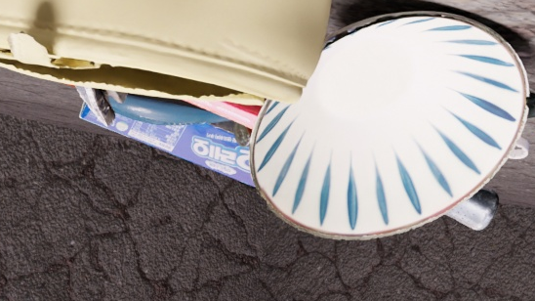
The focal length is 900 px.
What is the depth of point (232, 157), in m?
0.629
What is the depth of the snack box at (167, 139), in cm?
95.6
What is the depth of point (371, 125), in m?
0.530
